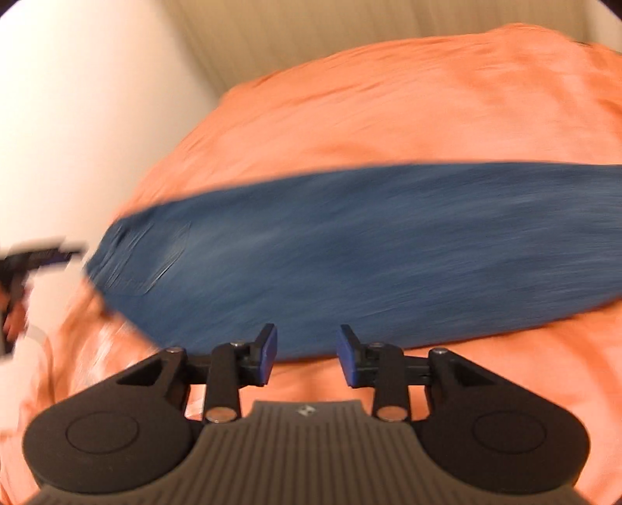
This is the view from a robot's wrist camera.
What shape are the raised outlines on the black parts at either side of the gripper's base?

They are round, looking like ovals from this angle.

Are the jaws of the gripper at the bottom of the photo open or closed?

The jaws are open, with a gap between them.

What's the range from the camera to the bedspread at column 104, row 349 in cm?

31.3

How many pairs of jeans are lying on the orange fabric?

One pair

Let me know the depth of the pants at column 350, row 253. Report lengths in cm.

29.3

